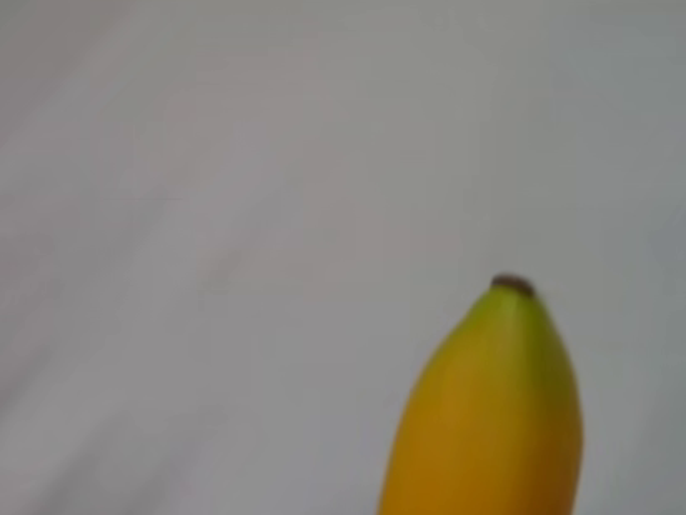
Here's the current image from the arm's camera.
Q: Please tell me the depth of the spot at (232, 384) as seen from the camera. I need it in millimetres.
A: 397
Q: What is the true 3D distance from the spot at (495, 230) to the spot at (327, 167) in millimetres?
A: 98
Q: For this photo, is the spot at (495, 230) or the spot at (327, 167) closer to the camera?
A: spot at (495, 230)
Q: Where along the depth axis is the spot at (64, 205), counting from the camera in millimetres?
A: 518
